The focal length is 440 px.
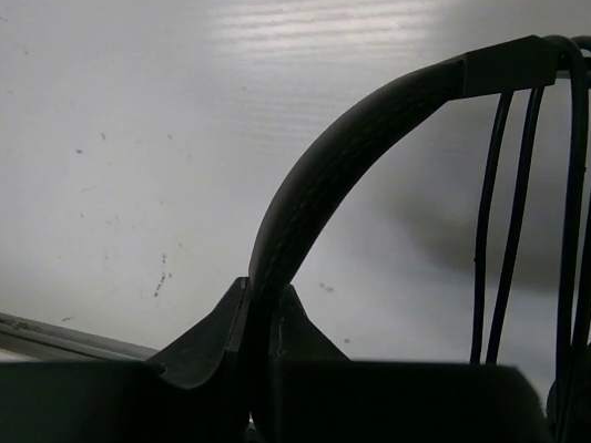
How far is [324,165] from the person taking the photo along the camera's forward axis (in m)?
0.11

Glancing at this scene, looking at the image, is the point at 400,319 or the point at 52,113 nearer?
the point at 400,319

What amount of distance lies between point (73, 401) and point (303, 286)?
0.807 feet

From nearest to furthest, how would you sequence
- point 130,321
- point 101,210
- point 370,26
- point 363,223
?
point 370,26, point 363,223, point 101,210, point 130,321

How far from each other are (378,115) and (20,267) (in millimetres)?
366

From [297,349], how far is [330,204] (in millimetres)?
39

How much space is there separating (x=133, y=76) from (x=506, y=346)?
0.871ft

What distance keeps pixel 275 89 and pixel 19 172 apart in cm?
21.5

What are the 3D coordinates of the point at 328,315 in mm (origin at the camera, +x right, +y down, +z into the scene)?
(21, 60, 276)

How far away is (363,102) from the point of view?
4.34 inches

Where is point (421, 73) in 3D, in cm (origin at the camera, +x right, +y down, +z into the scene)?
(3.1, -3.6, 10.9)

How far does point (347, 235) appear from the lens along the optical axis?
251mm

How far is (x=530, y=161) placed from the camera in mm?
202

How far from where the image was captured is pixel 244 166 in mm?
256

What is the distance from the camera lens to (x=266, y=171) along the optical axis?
0.25 m

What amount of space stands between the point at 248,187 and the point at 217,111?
47 millimetres

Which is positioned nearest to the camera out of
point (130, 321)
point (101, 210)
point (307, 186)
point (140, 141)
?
point (307, 186)

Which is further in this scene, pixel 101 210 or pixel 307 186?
pixel 101 210

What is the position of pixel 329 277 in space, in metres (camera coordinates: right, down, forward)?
(0.021, 0.034, 0.266)

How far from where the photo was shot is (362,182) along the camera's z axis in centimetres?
23.7

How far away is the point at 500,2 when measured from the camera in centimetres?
18.9

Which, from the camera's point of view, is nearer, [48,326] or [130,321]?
[130,321]

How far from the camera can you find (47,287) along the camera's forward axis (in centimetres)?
35.9
